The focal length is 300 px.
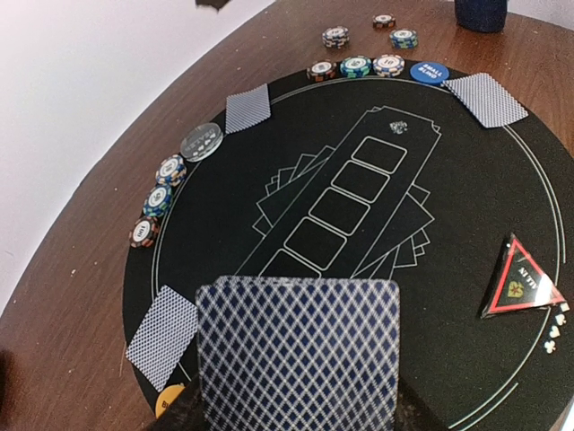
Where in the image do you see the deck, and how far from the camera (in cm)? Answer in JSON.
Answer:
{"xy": [300, 350], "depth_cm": 7.3}

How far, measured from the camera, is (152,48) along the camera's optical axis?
492 mm

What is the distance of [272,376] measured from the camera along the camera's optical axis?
0.072m

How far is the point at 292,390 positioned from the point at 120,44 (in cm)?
62.6

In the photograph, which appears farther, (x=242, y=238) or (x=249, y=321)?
(x=242, y=238)

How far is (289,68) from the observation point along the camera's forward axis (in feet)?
1.342

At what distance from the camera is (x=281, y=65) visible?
0.423 meters

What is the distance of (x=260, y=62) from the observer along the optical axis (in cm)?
44.9

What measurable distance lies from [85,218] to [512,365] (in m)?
0.541

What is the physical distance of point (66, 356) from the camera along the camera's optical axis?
0.275 meters

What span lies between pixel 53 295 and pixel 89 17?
1.568 feet

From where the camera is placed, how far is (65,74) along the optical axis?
1.260 ft

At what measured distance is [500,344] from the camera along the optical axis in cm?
16.2

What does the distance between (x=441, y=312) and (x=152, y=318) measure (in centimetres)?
25.0

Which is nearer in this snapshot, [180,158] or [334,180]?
[334,180]

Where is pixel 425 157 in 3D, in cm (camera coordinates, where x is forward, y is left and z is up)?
(25.5, -12.0, 6.2)

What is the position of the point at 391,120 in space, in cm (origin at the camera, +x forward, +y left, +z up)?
(29.1, -10.1, 10.8)
